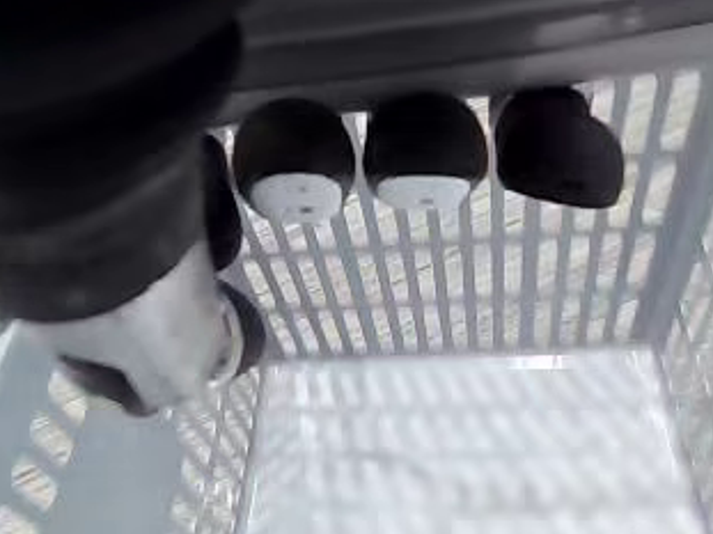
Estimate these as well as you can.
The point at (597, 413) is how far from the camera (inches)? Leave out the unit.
13.6
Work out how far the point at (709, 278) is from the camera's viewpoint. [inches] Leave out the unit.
11.3
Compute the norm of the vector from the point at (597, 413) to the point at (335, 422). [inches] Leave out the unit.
4.9
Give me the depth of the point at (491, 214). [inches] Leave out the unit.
12.8
